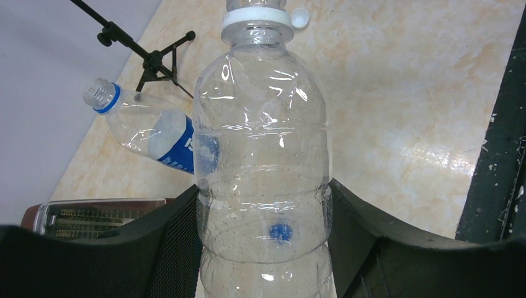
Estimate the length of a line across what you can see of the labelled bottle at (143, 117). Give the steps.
Actual size: about 5.9 cm
Edges: (131, 150), (152, 96)
Size in the image = sqrt((152 - 131)^2 + (150 - 96)^2) = 58 px
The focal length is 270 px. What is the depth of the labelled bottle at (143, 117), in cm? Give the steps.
Distance from the camera = focal length * actual size / size in the image = 270 * 5.9 / 58 = 27.5 cm
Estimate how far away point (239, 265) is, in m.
0.10
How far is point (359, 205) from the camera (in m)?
0.10
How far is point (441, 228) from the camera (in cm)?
29.2
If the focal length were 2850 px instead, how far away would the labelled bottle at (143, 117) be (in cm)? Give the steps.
Distance from the camera = focal length * actual size / size in the image = 2850 * 5.9 / 58 = 289.9 cm
